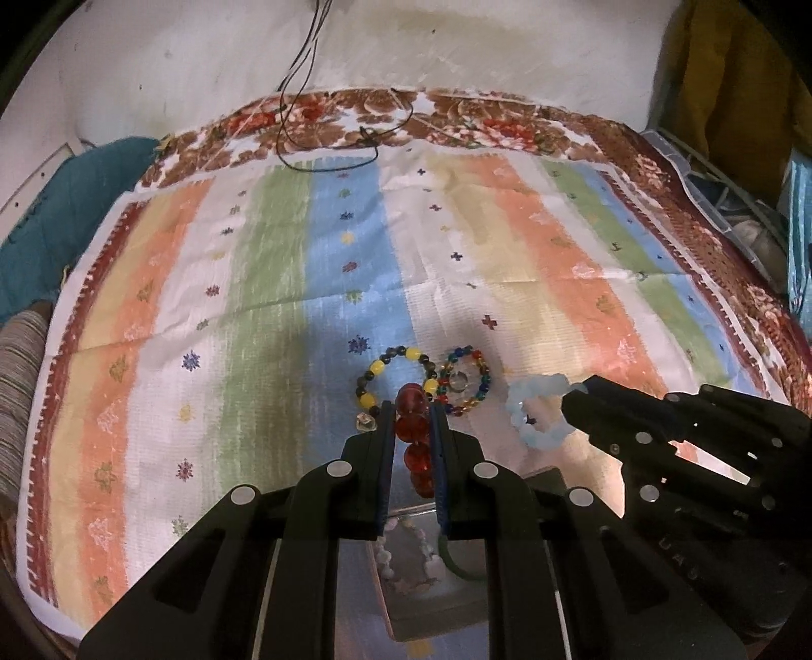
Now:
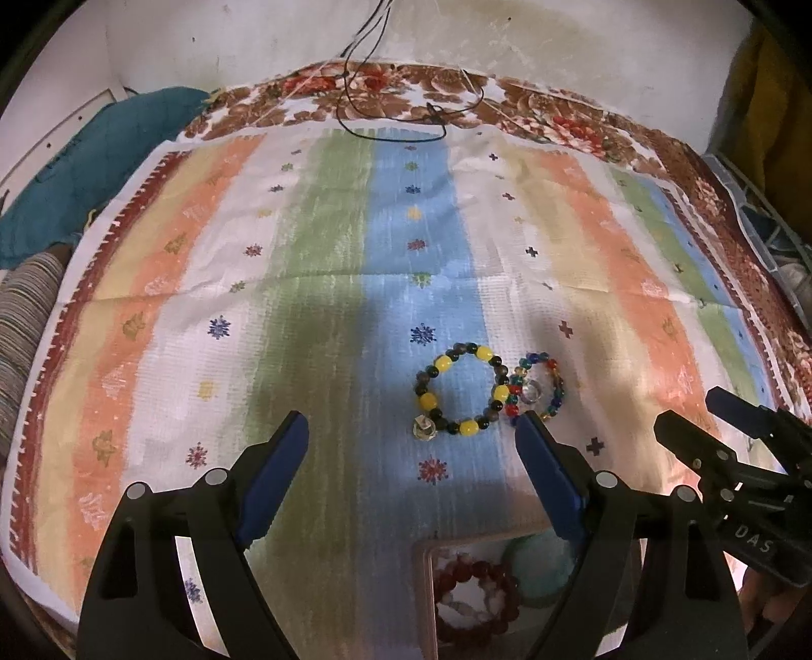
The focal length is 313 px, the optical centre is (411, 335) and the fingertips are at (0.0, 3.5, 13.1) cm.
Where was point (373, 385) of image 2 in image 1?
[320, 393]
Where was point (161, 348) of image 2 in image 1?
[144, 385]
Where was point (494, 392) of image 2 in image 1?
[424, 386]
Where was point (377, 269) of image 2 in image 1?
[317, 293]
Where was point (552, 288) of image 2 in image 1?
[477, 286]
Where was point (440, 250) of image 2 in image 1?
[371, 268]
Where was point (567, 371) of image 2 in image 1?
[492, 360]
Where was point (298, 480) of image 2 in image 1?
[267, 480]
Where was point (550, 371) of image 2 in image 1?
[476, 361]
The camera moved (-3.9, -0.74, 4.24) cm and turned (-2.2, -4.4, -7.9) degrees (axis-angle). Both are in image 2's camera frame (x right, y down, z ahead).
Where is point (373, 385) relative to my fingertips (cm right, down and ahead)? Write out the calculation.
Match in image 1: (320, 393)
Lens distortion: too large to triangulate
Depth by eye ≈ 24.3 cm
Right of the camera = (x - centre x) × depth / focal length = (373 - 411) × 24.3 / 313 = -3.0 cm
Down from the camera = (y - centre y) × depth / focal length = (385 - 335) × 24.3 / 313 = 3.9 cm
Offset = (right, down, depth) - fingertips = (-3.0, 3.9, 24.3) - (0.0, 3.5, 13.1) = (-3.0, 0.4, 11.2) cm
Between the fingers? no
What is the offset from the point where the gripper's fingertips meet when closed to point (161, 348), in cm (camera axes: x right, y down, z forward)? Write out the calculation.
Match in image 1: (144, 385)
Lens distortion: too large to triangulate
Depth by eye ≈ 23.0 cm
Right of the camera ≈ -24.1 cm
Down from the camera ≈ 1.2 cm
Offset = (right, down, depth) - fingertips = (-24.1, 1.2, 23.0) - (0.0, 3.5, 13.1) = (-24.1, -2.3, 9.9) cm
Between the fingers? no
